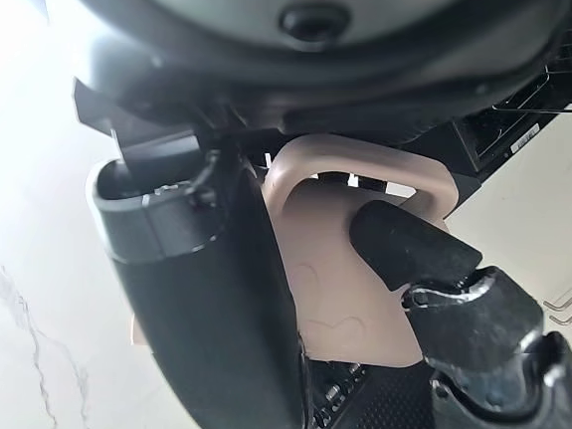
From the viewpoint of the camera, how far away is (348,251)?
104 millimetres

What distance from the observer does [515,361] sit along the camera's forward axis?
65 millimetres

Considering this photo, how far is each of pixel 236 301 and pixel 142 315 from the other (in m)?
0.020

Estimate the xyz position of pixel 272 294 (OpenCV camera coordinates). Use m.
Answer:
(-0.003, 0.019, 0.072)

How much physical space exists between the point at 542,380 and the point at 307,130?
0.236 ft

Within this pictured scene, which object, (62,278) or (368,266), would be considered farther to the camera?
(62,278)

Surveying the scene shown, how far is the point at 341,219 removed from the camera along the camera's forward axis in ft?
0.344

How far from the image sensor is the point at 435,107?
0.063 meters

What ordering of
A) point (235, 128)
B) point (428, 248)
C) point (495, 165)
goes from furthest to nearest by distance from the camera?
point (495, 165) > point (428, 248) > point (235, 128)

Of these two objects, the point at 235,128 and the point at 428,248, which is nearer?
the point at 235,128

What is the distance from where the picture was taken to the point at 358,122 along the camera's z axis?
6.5cm

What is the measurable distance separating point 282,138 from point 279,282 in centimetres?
4.0

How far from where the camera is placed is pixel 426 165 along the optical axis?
0.095m

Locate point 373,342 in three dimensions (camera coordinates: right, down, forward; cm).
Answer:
(3.2, 4.7, 10.6)

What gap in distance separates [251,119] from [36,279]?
2.316ft

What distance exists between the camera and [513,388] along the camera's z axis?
6.6 cm

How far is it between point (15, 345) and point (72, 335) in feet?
0.342

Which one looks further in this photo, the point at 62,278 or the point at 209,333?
the point at 62,278

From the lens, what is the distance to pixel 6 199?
0.540 meters

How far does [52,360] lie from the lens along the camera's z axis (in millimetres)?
610

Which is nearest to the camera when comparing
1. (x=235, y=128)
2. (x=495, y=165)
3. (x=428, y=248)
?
(x=235, y=128)

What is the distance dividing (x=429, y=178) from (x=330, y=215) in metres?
0.033

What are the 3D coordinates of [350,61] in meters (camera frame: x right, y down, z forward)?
(0.012, -0.028, 0.056)
